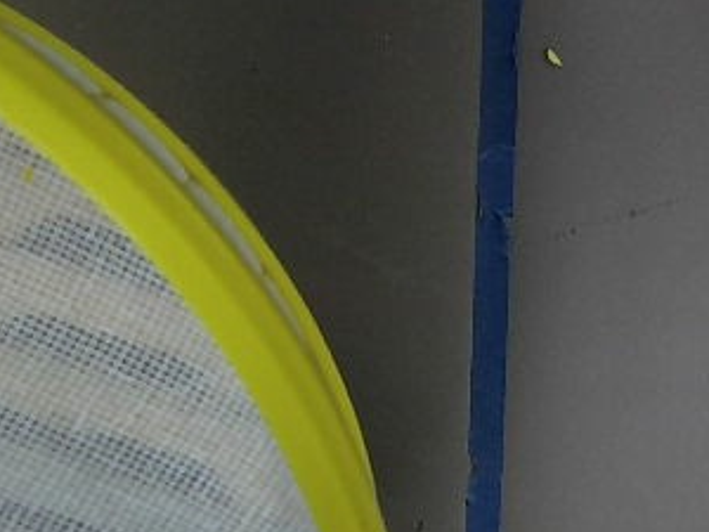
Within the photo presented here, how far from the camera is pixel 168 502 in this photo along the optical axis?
158mm

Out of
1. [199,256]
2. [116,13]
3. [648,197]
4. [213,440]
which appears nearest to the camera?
[199,256]

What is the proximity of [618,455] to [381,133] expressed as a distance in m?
0.113

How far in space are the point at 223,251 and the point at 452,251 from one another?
168 millimetres

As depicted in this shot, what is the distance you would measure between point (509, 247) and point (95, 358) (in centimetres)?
16.2

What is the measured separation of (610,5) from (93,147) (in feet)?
0.646

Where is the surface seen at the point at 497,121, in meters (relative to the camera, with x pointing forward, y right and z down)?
(0.290, 0.037, -0.037)

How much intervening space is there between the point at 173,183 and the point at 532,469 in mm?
203

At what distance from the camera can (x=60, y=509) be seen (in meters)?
0.158

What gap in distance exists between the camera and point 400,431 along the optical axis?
30.0 centimetres

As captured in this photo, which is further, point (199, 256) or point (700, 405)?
point (700, 405)

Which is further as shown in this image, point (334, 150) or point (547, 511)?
point (547, 511)

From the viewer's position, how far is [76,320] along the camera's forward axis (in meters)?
0.155

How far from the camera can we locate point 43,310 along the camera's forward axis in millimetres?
155

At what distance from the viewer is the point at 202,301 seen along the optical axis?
0.425 ft

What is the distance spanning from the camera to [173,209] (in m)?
0.128

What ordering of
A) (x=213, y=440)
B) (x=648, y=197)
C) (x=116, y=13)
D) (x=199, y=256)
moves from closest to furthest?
(x=199, y=256) → (x=213, y=440) → (x=116, y=13) → (x=648, y=197)

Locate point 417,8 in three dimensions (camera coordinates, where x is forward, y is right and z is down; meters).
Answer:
(0.281, 0.016, -0.065)

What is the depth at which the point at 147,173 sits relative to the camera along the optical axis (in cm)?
12.8

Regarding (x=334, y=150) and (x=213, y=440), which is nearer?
(x=213, y=440)

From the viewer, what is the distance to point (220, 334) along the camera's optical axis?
0.131 meters

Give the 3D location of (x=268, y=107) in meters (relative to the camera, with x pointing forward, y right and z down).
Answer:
(0.279, -0.022, -0.040)

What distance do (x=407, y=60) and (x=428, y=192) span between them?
0.113 feet
